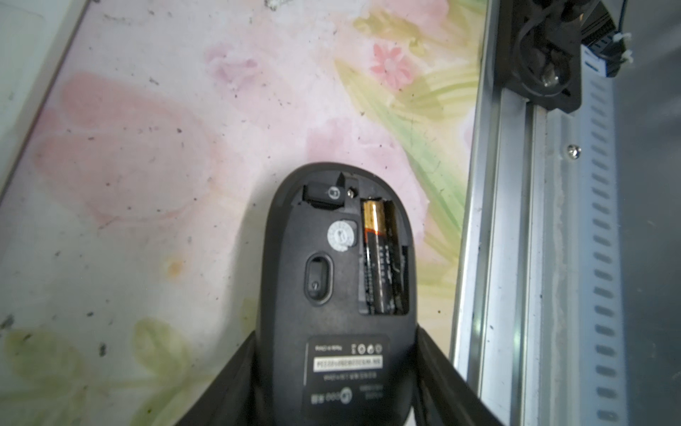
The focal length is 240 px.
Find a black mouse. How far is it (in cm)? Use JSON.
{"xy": [332, 281], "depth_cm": 8.0}
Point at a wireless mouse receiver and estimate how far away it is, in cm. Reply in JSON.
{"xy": [323, 194], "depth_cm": 8.9}
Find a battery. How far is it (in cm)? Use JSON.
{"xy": [376, 254], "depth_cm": 8.9}
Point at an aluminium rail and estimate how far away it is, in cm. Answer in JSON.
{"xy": [516, 220], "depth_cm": 15.0}
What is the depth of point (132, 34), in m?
0.103
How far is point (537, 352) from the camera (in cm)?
13.7
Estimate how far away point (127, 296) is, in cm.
8.8
